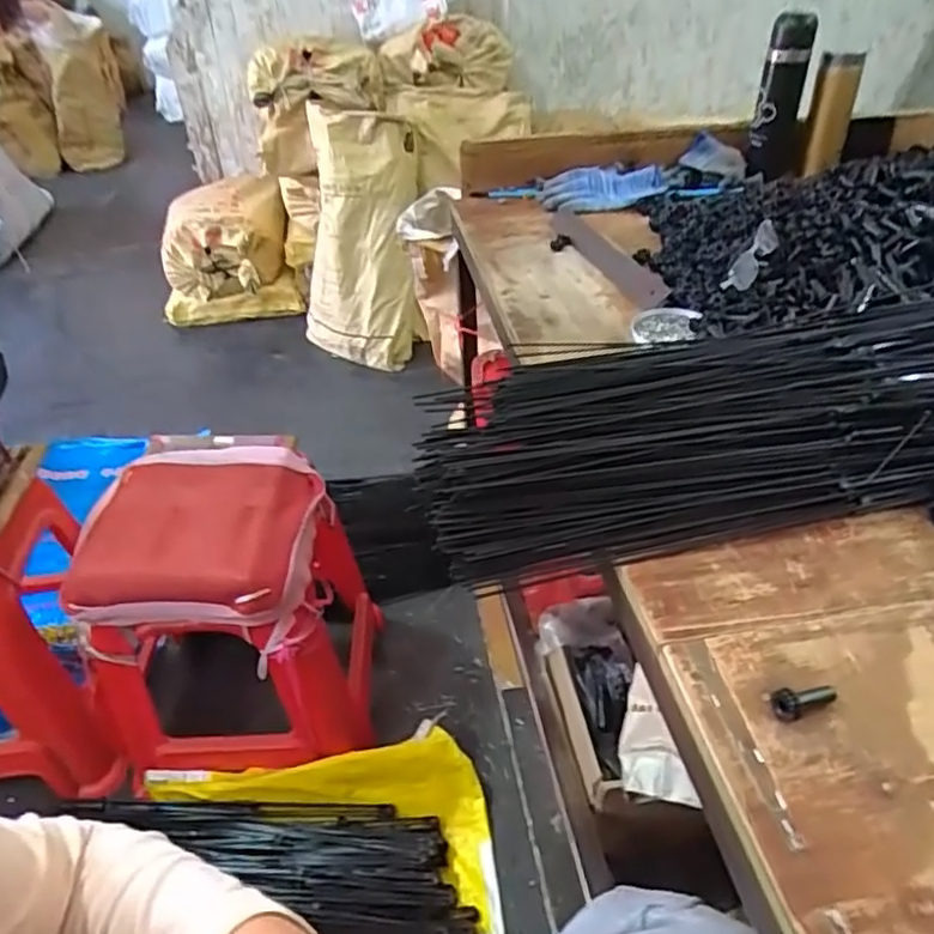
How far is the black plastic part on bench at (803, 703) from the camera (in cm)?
42.4
